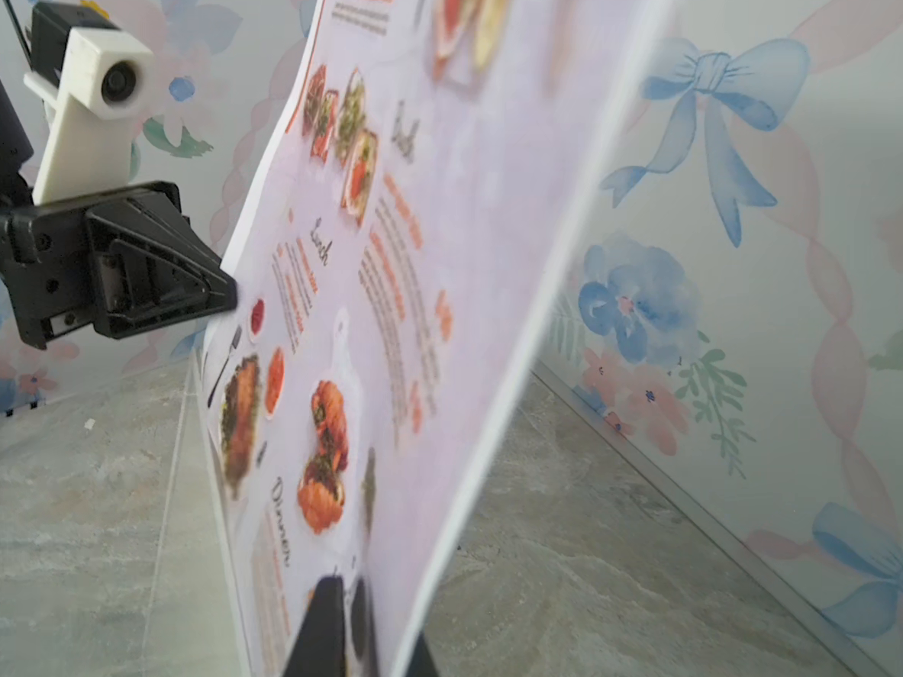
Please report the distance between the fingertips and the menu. Distance is 0.022 metres.
